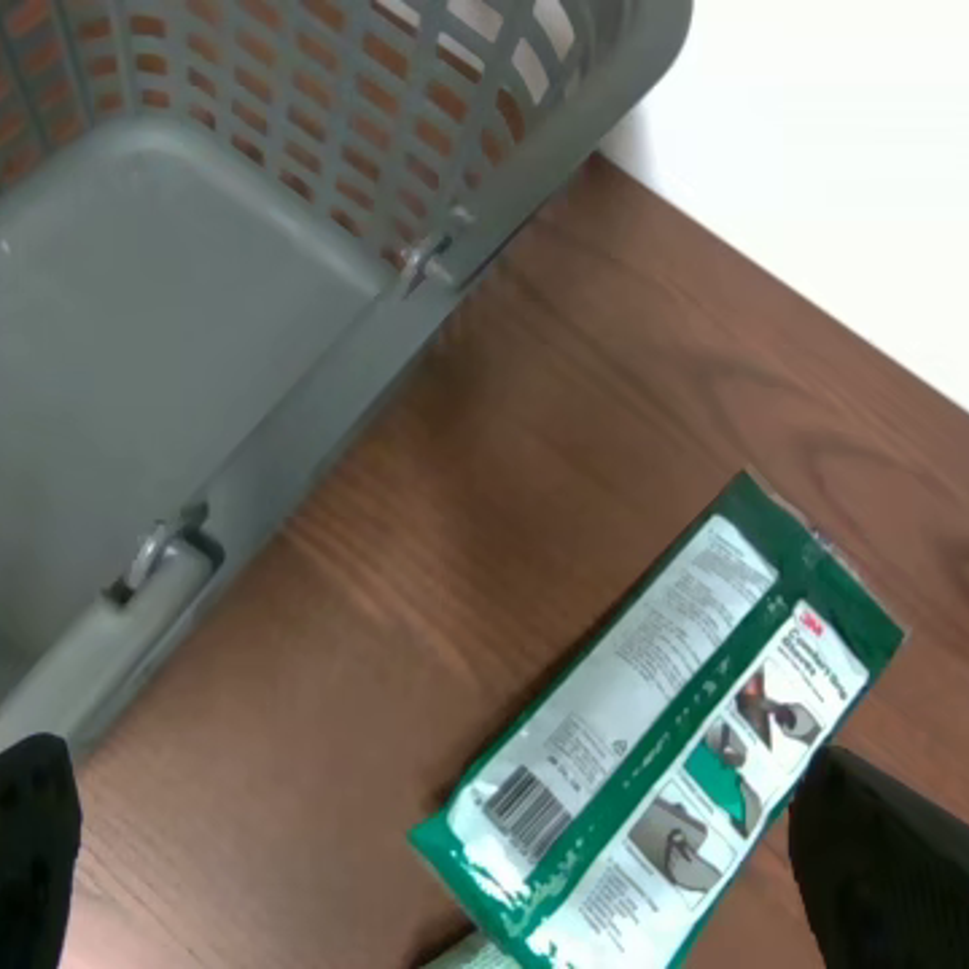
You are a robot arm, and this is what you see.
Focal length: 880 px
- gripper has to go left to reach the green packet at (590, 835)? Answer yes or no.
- no
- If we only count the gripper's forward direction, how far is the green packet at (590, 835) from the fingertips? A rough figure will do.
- about 0.23 m
